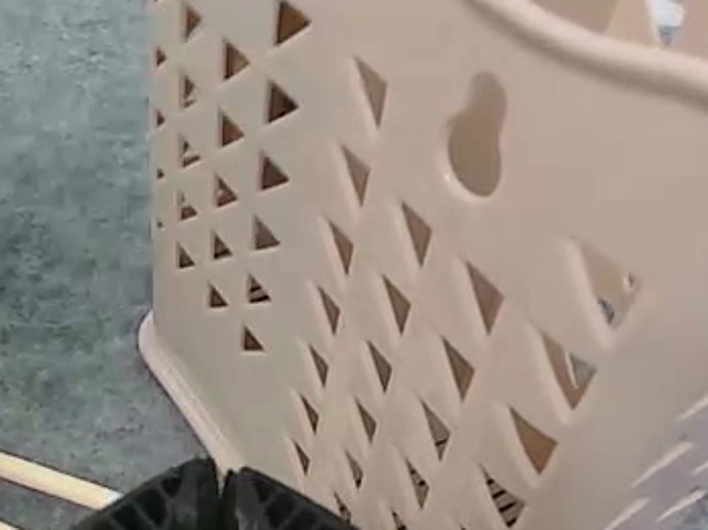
the basket @ (435, 284) camera depth (centimetres) = 14.1
depth to point (400, 1) (centimetres) = 12.7
point (445, 47) camera range (centimetres) = 12.2
